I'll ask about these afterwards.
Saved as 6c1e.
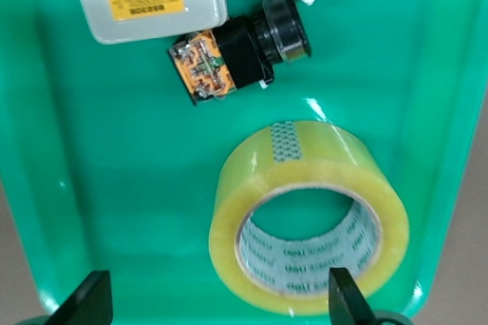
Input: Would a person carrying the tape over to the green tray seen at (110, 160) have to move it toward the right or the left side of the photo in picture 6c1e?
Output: left
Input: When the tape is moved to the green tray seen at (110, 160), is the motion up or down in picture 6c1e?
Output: up
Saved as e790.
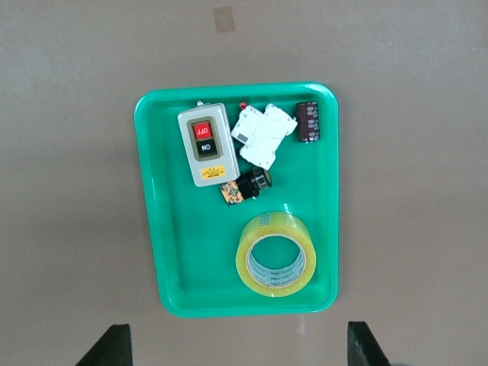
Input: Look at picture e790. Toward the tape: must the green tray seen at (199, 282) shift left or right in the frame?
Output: right
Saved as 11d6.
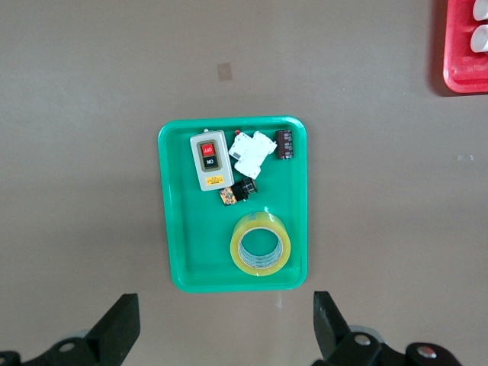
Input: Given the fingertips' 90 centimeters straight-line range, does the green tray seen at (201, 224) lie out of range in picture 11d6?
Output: no
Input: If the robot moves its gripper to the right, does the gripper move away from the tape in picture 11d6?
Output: no
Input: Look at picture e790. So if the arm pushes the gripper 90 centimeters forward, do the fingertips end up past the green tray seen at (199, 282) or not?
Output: yes
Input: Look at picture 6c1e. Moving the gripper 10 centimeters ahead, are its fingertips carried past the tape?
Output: yes
